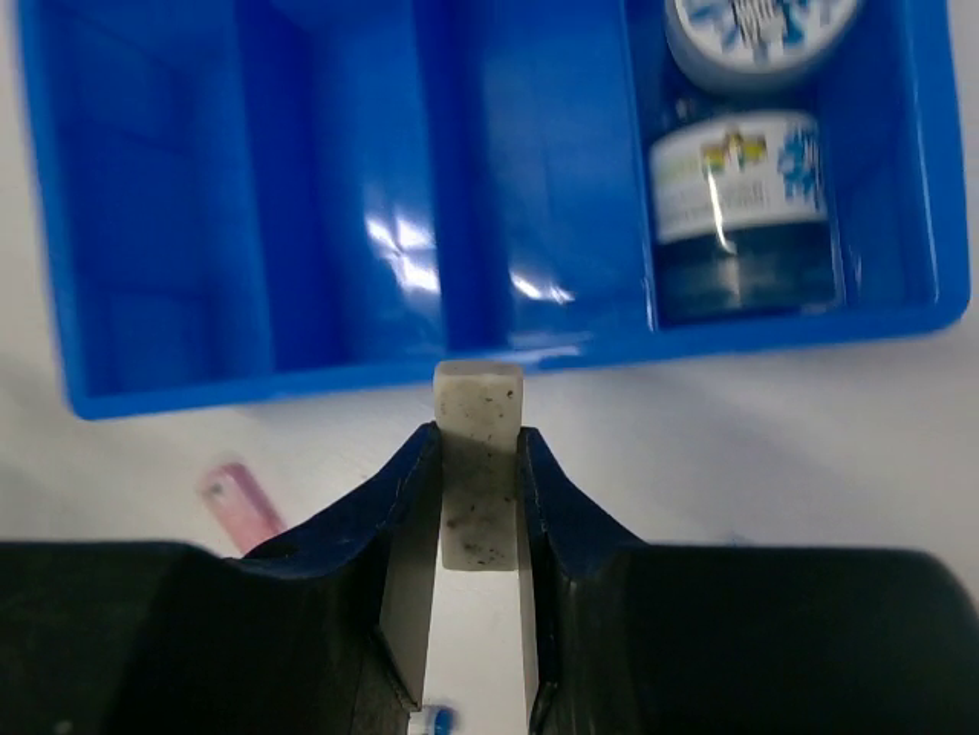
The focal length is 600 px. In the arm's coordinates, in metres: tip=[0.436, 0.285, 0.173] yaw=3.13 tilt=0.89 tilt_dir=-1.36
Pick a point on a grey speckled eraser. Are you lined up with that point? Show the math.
Grey speckled eraser: pixel (478, 394)
Where the gripper would land, going straight down: (479, 440)
Error right in the image: about 0.004 m
Error up in the image: about 0.013 m
Image right, in the arm's axes = (cos(yaw), sin(yaw)) = (cos(3.13), sin(3.13)) = (-1.000, 0.012)
Image up, in the arm's axes = (-sin(yaw), cos(yaw)) = (-0.012, -1.000)
Move = error right * image right + error up * image up = 0.004 * (-1.000, 0.012) + 0.013 * (-0.012, -1.000) = (-0.004, -0.013) m
Goal = tip + move = (0.436, 0.285) + (-0.004, -0.013) = (0.432, 0.272) m
Length of the move = sqrt((-0.004)^2 + (-0.013)^2) = 0.014 m
Lined up (within 0.02 m)? 0.014 < 0.02, so yes
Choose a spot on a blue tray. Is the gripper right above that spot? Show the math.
Blue tray: pixel (308, 195)
Where the gripper would land, going straight down: (479, 440)
Error right in the image: about -0.131 m
Error up in the image: about 0.102 m
Image right, in the arm's axes = (cos(yaw), sin(yaw)) = (cos(3.13), sin(3.13)) = (-1.000, 0.012)
Image up, in the arm's axes = (-sin(yaw), cos(yaw)) = (-0.012, -1.000)
Move = error right * image right + error up * image up = -0.131 * (-1.000, 0.012) + 0.102 * (-0.012, -1.000) = (0.130, -0.104) m
Goal = tip + move = (0.436, 0.285) + (0.130, -0.104) = (0.566, 0.181) m
Length of the move = sqrt(0.130^2 + (-0.104)^2) = 0.166 m
Lined up (within 0.02 m)? 0.166 >= 0.02, so no
